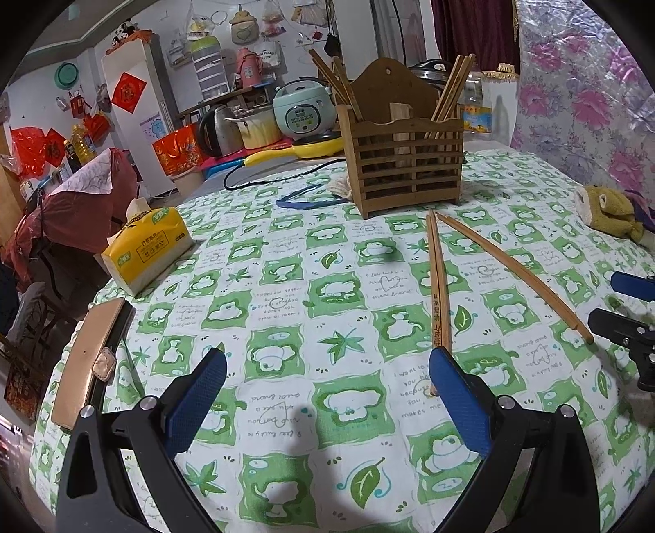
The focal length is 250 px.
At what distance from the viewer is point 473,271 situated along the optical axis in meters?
0.20

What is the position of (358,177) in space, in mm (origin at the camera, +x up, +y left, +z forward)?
(116, -34, 269)

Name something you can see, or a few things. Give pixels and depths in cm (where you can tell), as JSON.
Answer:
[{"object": "tan wallet-like case", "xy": [92, 361]}, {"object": "slatted wooden utensil holder", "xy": [403, 164], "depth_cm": 26.5}, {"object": "blue band", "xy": [294, 204]}, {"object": "yellow tissue pack", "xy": [147, 250], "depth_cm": 25.5}]

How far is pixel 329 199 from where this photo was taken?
36.0cm

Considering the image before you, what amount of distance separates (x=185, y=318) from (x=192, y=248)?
0.14 metres

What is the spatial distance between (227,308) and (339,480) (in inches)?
6.60

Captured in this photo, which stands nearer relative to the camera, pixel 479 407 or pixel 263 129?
pixel 479 407

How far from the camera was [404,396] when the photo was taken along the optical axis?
0.440 feet

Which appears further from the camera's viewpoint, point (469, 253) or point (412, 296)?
point (469, 253)

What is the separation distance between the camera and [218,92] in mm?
1473

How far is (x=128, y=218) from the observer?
0.26m

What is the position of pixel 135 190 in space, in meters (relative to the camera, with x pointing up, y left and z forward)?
(0.689, 1.498, 1.436)

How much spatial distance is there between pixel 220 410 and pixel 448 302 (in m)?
0.18

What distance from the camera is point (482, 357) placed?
14.1cm

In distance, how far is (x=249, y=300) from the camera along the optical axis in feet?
0.71

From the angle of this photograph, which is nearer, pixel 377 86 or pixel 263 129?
pixel 377 86

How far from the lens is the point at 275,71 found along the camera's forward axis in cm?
162.9

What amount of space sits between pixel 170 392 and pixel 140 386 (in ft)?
0.46
